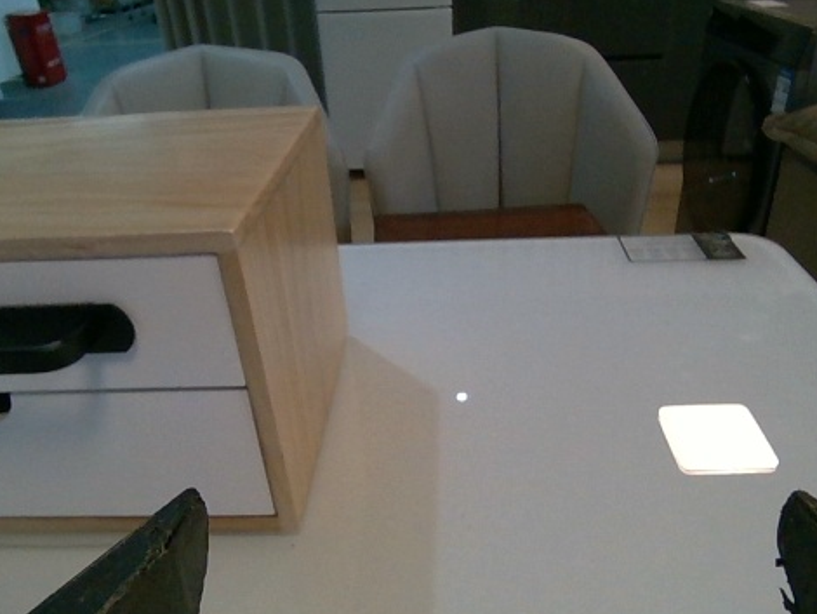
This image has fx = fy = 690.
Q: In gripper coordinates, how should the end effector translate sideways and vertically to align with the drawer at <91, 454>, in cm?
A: Move 21 cm to the left and 19 cm down.
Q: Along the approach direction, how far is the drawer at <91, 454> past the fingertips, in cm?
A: 25 cm along the approach axis.
